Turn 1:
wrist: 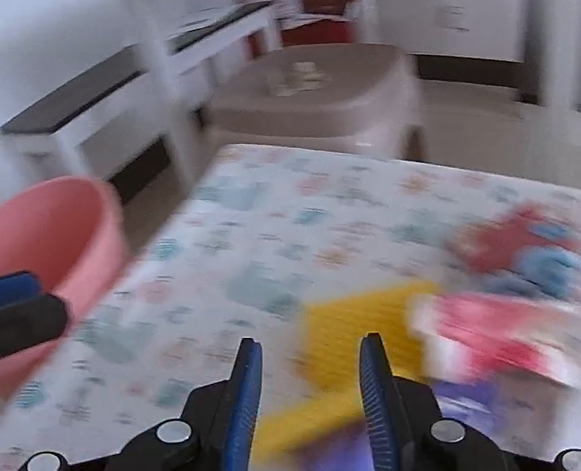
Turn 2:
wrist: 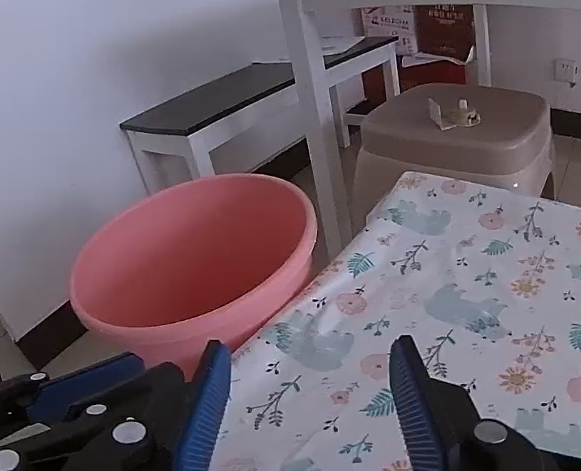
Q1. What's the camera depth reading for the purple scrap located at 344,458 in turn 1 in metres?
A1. ~0.172 m.

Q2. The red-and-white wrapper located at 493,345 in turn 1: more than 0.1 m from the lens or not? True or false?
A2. True.

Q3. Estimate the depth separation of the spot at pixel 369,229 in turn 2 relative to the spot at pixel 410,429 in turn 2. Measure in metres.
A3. ~0.279 m.

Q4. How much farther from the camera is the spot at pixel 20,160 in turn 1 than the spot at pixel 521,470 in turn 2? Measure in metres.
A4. 0.927 m.

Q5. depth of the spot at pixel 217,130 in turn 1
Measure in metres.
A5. ~0.627 m.

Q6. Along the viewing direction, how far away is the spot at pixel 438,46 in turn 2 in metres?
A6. ~1.479 m.

